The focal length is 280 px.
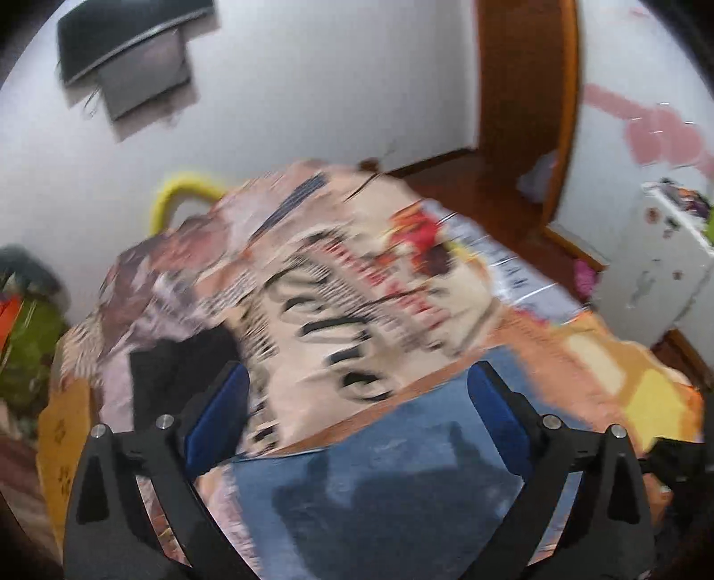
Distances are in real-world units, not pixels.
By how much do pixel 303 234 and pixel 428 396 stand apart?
0.352 meters

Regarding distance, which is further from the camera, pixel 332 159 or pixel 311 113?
pixel 332 159

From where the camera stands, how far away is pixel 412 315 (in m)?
0.335

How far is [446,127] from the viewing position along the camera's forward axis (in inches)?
68.83

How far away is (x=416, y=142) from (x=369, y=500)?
1.950 meters

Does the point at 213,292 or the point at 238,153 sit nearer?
the point at 213,292

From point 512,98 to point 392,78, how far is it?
2.850ft

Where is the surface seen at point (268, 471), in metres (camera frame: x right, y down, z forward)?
(-0.081, 0.165, 0.198)

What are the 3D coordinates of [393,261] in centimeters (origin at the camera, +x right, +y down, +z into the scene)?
(5.5, -4.3, 43.3)

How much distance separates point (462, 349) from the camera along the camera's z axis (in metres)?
0.335

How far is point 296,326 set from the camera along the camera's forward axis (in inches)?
12.61

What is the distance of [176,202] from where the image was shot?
103.7 cm

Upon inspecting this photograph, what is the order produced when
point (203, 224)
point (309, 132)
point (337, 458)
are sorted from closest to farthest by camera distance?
point (337, 458) < point (203, 224) < point (309, 132)

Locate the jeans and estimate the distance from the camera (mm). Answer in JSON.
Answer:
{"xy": [393, 482], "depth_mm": 181}

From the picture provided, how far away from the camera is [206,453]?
0.209 ft

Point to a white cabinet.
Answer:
[661,268]

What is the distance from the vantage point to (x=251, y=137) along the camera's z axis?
3.577 ft

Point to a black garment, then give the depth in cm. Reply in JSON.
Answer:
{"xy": [179, 375], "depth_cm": 37.5}

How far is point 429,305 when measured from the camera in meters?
0.355

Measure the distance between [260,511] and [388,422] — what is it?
147 millimetres
